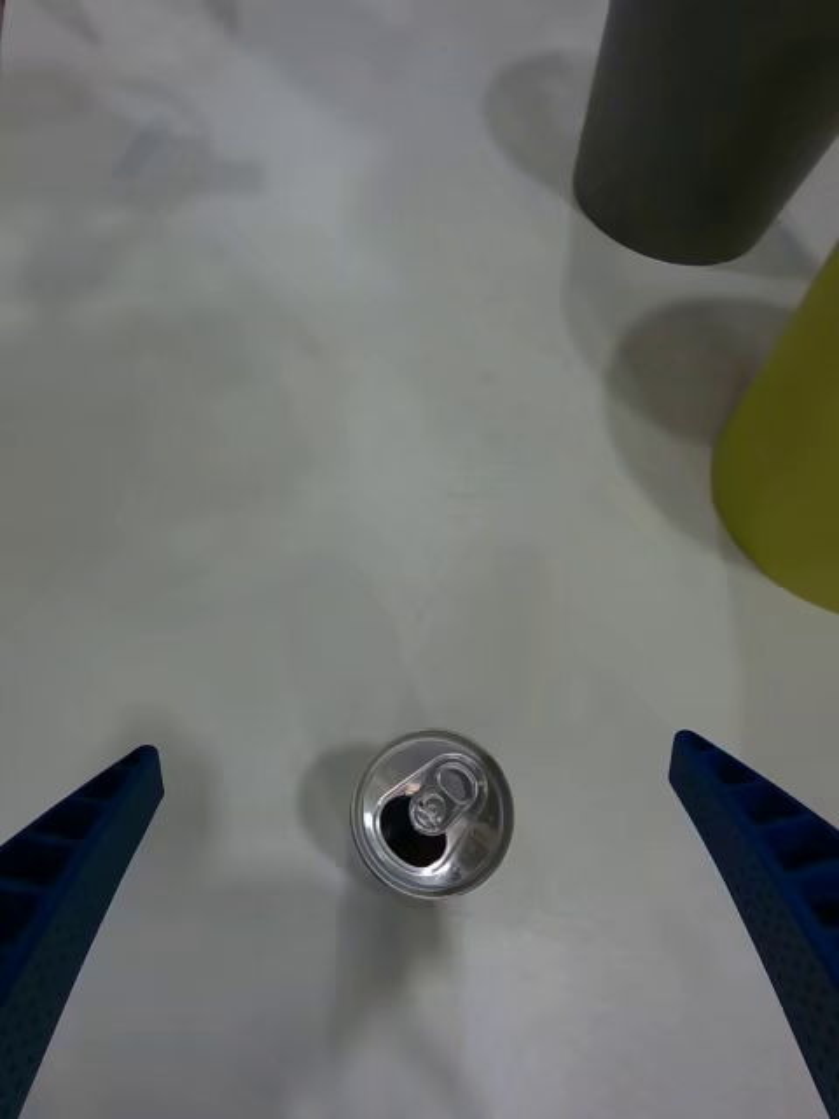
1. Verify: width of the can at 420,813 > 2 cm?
yes
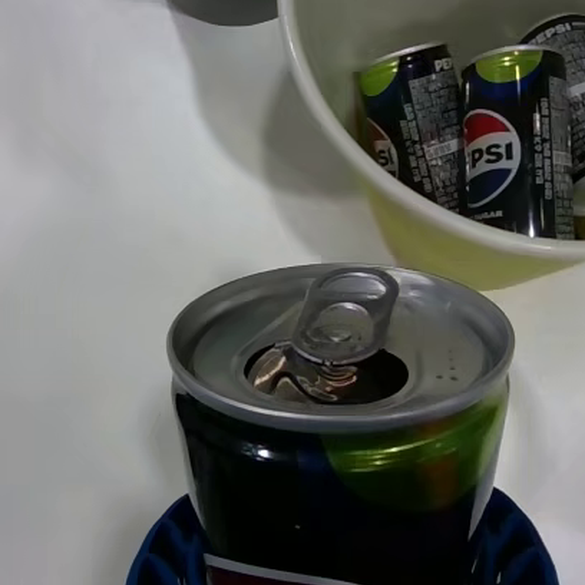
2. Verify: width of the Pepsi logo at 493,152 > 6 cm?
no
